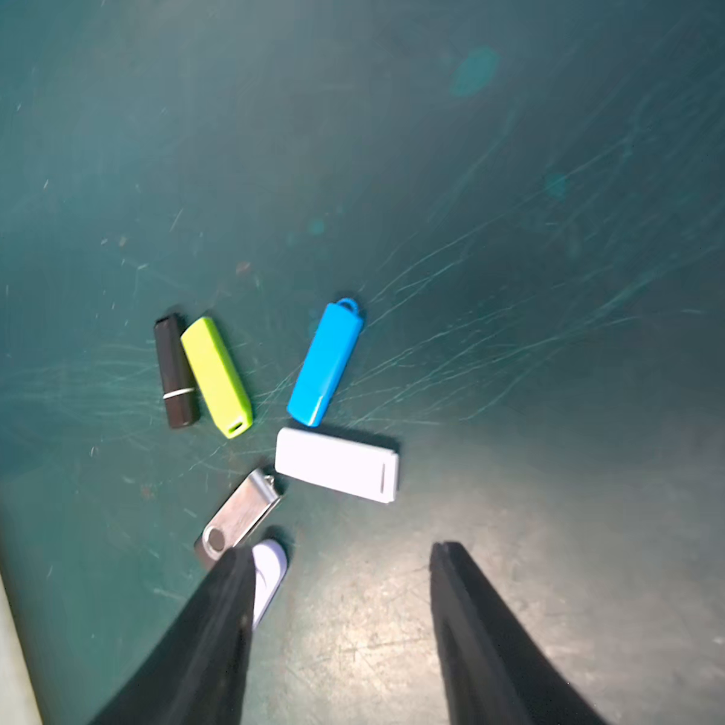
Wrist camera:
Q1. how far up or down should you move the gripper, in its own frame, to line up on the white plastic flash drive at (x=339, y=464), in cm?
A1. Down 3.6 cm.

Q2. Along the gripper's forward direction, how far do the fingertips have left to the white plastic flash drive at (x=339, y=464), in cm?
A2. 7.8 cm.

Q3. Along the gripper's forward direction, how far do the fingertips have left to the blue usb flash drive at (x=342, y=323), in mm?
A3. 102 mm.

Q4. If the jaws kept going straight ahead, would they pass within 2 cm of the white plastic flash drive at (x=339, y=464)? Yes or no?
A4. No.

